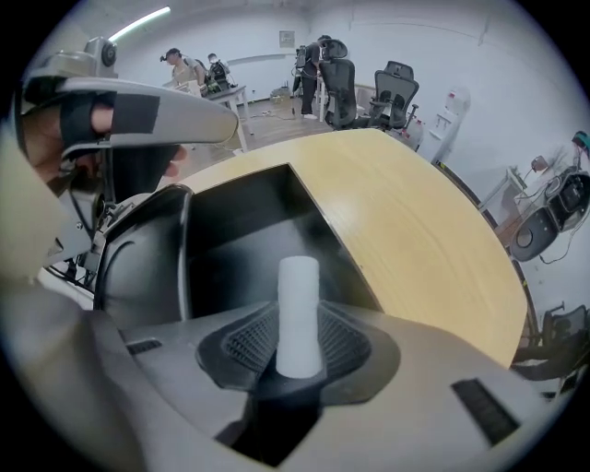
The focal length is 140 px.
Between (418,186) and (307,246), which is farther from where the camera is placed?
(418,186)

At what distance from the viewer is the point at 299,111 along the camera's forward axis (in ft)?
8.34

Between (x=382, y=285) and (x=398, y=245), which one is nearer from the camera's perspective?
(x=382, y=285)

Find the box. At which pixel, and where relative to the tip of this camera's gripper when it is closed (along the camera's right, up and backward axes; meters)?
[244,226], offset (-0.065, 0.065, -0.073)

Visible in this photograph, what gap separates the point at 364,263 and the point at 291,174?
0.13 m

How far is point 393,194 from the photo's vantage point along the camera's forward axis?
0.631 feet

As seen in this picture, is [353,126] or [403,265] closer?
[403,265]

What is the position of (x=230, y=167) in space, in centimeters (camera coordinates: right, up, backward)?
(-13.6, 13.5, -24.5)

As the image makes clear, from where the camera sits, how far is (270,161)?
0.24 meters

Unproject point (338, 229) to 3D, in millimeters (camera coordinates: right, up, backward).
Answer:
(49, 8, -166)

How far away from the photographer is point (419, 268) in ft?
0.44

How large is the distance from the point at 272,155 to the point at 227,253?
0.679ft

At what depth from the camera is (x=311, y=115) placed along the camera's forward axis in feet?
7.17

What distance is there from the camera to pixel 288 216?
7.42 inches

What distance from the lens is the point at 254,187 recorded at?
0.497ft

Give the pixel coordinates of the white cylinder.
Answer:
(298,309)

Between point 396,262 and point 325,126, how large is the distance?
268.8 centimetres

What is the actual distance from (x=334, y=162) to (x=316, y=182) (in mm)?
67

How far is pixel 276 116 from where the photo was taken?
2397mm
